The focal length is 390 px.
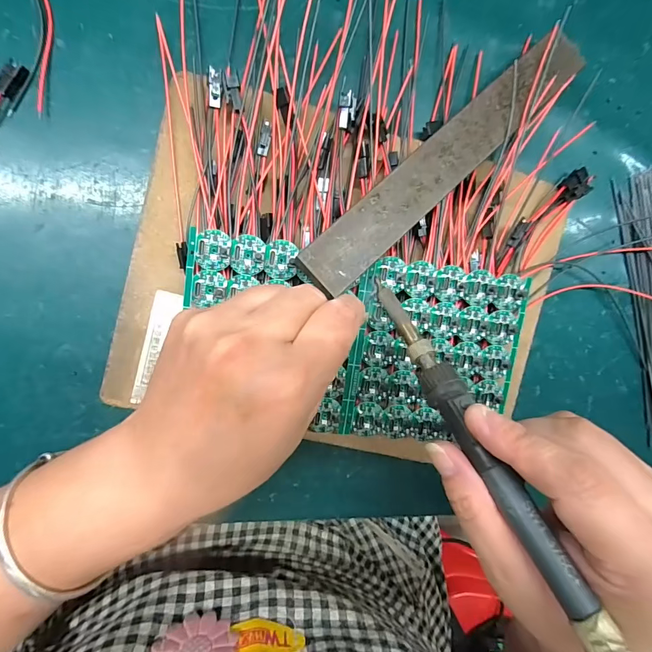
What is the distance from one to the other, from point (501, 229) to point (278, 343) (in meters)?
0.169

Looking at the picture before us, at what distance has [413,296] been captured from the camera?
23.0 cm

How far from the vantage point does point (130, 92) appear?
0.712ft

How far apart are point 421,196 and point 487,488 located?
0.481 feet

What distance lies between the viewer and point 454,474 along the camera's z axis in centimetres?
16.6

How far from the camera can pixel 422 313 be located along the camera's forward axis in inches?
9.11

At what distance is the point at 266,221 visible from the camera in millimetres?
221

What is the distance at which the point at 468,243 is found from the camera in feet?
0.772

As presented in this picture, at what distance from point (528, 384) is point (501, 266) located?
8.5cm

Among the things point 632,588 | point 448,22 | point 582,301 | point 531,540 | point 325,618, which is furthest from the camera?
point 582,301

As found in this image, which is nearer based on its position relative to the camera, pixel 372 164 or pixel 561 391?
pixel 372 164

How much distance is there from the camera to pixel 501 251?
23.9 centimetres

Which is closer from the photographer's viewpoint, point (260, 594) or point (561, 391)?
point (260, 594)

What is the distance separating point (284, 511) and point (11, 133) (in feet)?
0.883

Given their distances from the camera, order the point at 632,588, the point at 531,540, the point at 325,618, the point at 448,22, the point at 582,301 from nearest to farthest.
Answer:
1. the point at 632,588
2. the point at 531,540
3. the point at 325,618
4. the point at 448,22
5. the point at 582,301

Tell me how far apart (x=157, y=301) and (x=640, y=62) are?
35.1 centimetres

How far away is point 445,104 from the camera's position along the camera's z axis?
236 millimetres

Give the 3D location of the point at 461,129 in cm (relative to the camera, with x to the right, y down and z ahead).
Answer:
(7.6, -11.0, 21.7)

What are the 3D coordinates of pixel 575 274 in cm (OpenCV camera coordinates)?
(16.8, -3.4, 26.0)

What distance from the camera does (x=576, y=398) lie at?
10.69 inches

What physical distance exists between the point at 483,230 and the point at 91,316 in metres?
0.238

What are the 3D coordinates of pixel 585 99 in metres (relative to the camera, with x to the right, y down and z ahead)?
(0.173, -0.152, 0.259)

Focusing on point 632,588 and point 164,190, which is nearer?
point 632,588
